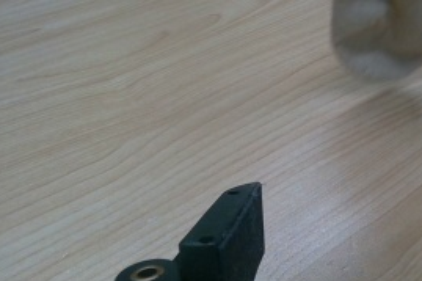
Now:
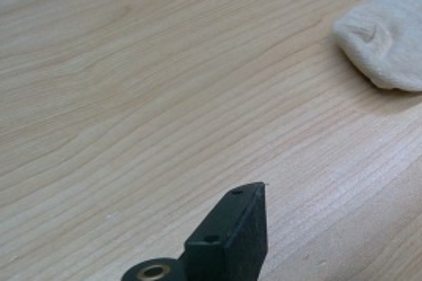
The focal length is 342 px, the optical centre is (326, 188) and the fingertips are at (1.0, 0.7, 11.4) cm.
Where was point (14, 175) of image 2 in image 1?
[65, 180]
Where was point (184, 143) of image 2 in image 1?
[217, 156]
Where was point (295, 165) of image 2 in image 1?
[320, 179]
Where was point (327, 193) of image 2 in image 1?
[349, 205]
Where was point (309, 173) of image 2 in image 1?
[332, 186]
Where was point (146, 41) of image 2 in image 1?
[182, 63]
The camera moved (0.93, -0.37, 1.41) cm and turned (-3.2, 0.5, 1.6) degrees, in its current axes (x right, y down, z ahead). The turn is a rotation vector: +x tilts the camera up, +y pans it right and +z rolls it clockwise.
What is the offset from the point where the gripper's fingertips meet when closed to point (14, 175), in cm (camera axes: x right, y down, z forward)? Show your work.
Match in image 1: (65, 180)
Lens distortion: small
Without the rotation = (65, 180) rotated by (3.2, -0.5, -1.6) degrees = (59, 168)
Parallax in x = 59 - 14 = 45 px
Pixels from centre = 59 - 326 = -267 px
Depth = (focal length · move right - pixels from centre · move ahead) / parallax = (342 · 0.93 - (-267) · 1.41) / 45 = (318.06 - (-376.47)) / 45 = 694.53 / 45 = 15.4 cm
Right of the camera ≈ -14.2 cm
Down from the camera ≈ -0.6 cm
Offset = (right, down, depth) - fingertips = (-14.2, -0.6, 15.4) - (1.0, 0.7, 11.4) = (-15.2, -1.3, 4.0) cm
If I closed now, would that point be between the fingertips? no
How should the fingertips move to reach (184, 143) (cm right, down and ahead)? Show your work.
Match in image 1: (217, 156)
Lens distortion: small
Without the rotation = (217, 156) rotated by (3.2, -0.5, -1.6) degrees = (212, 140)
Parallax in x = 212 - 184 = 28 px
Pixels from centre = 212 - 326 = -114 px
Depth = (focal length · move right - pixels from centre · move ahead) / parallax = (342 · 0.93 - (-114) · 1.41) / 28 = (318.06 - (-160.74)) / 28 = 478.8 / 28 = 17.1 cm
Right of the camera = (x - centre x) · depth / focal length = (184 - 326) · 17.1 / 342 = -7.1 cm
Down from the camera = (y - centre y) · depth / focal length = (143 - 188) · 17.1 / 342 = -2.3 cm
Offset = (right, down, depth) - fingertips = (-7.1, -2.3, 17.1) - (1.0, 0.7, 11.4) = (-8.1, -3.0, 5.7) cm
If I closed now, would that point be between the fingertips? no
